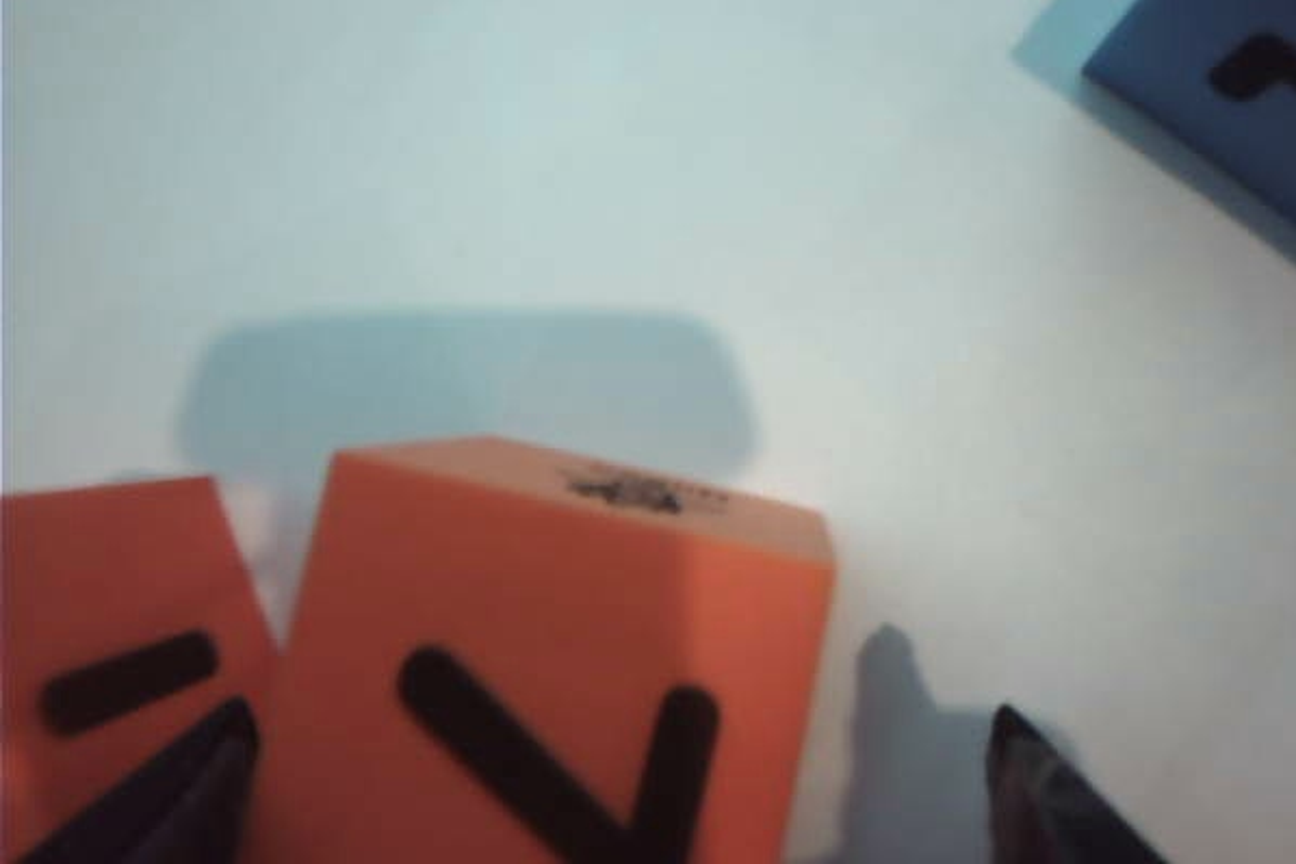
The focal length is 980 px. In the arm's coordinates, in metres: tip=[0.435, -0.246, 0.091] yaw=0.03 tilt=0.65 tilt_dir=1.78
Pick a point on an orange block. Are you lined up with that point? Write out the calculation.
Orange block: pixel (540, 670)
Spot straight below the gripper: (615, 740)
Offset right in the picture: about -0.007 m
Offset up in the picture: about 0.007 m
Picture right, in the arm's axes = (cos(yaw), sin(yaw)) = (cos(0.03), sin(0.03)) = (1.000, 0.030)
Picture up, in the arm's axes = (-sin(yaw), cos(yaw)) = (-0.030, 1.000)
Move = offset right * picture right + offset up * picture up = -0.007 * (1.000, 0.030) + 0.007 * (-0.030, 1.000) = (-0.007, 0.007) m
Target = tip + move = (0.435, -0.246) + (-0.007, 0.007) = (0.428, -0.239) m
Distance to move = sqrt((-0.007)^2 + 0.007^2) = 0.010 m
Lined up (within 0.02 m)? 0.010 < 0.02, so yes
